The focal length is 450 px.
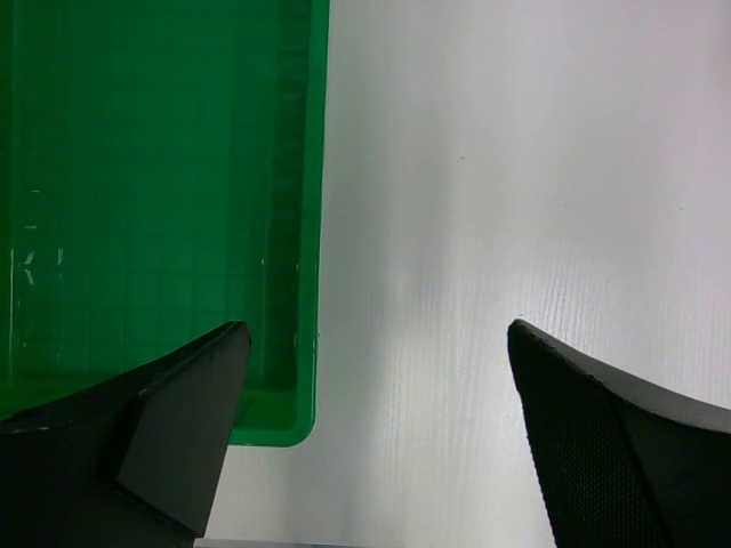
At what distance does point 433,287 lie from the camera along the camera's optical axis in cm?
33.4

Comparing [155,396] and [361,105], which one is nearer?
[155,396]

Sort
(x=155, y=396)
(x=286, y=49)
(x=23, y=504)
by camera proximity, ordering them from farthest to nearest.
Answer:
1. (x=286, y=49)
2. (x=155, y=396)
3. (x=23, y=504)

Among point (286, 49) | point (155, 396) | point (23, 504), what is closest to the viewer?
point (23, 504)

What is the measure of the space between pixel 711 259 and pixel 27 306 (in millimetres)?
516

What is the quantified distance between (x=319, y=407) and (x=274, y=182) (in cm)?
17.1

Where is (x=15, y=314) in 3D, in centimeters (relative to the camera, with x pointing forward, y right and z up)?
(32.8, -26.5, -3.0)

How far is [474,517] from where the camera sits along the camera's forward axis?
339mm

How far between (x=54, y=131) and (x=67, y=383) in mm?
185

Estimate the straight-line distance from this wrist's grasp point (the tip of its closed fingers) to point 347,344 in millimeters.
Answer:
189

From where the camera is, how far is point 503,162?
1.089 feet

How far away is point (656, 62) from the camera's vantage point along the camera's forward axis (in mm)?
332

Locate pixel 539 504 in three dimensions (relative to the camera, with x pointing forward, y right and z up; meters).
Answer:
(0.340, 0.129, -0.176)

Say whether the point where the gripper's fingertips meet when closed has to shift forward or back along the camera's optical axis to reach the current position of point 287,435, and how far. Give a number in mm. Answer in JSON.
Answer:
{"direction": "forward", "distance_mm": 127}

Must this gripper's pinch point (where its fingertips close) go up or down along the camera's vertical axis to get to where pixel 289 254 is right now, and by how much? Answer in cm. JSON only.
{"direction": "up", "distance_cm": 3.5}

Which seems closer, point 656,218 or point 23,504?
point 23,504

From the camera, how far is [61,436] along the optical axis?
6.4 centimetres

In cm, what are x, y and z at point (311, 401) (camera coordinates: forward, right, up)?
(27.9, -3.8, -7.9)

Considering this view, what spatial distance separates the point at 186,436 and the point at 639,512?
93 mm

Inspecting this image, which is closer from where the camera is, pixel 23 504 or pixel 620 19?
pixel 23 504

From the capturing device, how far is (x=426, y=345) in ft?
1.099

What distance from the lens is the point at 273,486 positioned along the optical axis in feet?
1.103

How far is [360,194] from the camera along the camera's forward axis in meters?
0.331

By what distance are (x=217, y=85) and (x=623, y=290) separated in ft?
1.117

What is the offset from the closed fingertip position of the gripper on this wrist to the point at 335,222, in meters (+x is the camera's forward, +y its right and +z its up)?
(0.182, -0.028, 0.058)

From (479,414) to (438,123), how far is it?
0.724 feet

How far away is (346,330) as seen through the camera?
0.334 metres
